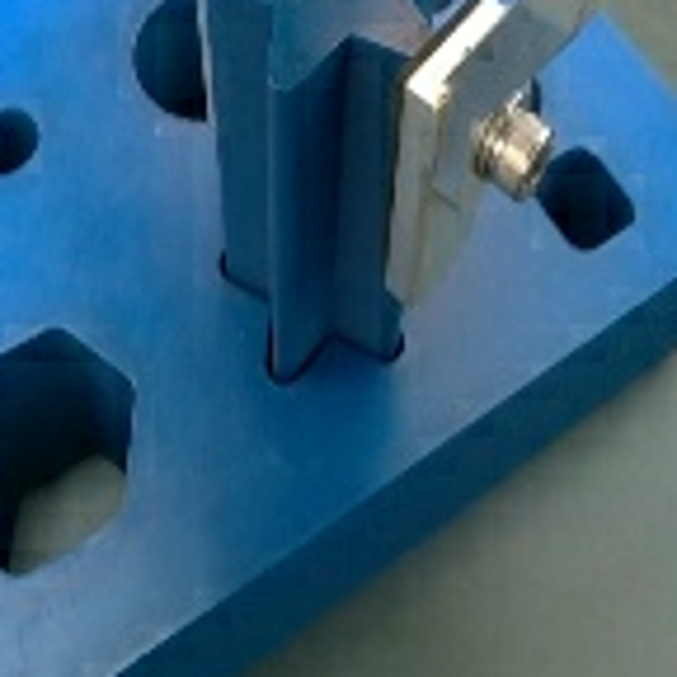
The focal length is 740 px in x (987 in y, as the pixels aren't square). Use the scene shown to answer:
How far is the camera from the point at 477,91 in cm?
10.7

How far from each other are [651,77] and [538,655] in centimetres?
12.5

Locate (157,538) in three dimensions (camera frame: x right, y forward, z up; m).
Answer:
(-0.037, 0.146, -0.030)

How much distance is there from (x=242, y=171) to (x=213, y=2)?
0.027 metres

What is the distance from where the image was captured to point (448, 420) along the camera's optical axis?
0.534 ft

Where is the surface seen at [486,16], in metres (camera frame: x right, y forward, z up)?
(0.021, 0.107, 0.035)

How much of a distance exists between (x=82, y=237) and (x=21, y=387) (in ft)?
0.100

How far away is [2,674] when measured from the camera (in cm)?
13.3

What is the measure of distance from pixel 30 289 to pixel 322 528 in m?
0.080

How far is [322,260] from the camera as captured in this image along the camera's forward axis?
140mm

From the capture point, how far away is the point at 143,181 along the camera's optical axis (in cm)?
18.3

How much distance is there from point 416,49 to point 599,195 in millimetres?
108

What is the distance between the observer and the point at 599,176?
0.655 ft

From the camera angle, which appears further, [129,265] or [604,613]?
[604,613]

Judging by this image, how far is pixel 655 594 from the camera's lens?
0.202 metres

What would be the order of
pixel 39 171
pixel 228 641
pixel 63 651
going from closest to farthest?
pixel 63 651 < pixel 228 641 < pixel 39 171

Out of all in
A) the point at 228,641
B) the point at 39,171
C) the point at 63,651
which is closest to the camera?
the point at 63,651

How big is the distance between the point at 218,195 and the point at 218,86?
0.175 ft

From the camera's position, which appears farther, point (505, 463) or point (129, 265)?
point (505, 463)

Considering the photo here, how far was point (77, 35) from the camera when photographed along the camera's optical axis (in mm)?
202

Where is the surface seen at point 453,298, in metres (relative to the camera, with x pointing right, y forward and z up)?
(0.027, 0.176, 0.007)

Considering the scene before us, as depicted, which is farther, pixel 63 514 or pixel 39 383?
pixel 63 514

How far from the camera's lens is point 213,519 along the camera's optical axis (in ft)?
0.488
